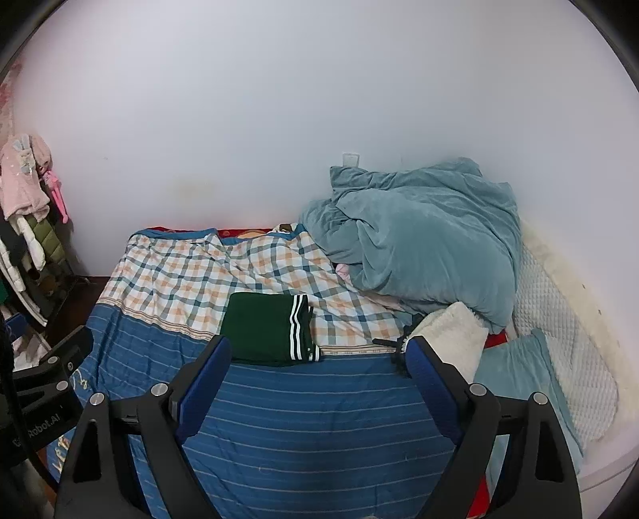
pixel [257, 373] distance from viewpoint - 79.0 cm
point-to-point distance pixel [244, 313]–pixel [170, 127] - 102.1 cm
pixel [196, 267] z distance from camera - 113.3 cm
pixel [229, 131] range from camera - 100.9 cm
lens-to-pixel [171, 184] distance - 115.0 cm
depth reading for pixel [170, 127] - 94.0 cm
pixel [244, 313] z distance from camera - 94.4 cm
